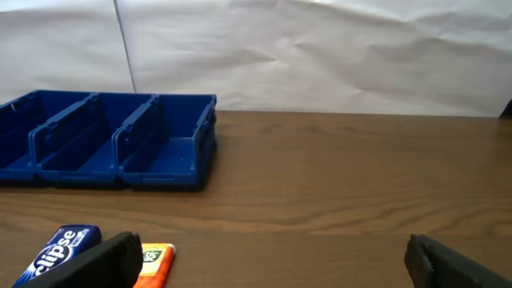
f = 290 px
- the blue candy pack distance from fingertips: 0.27 metres.
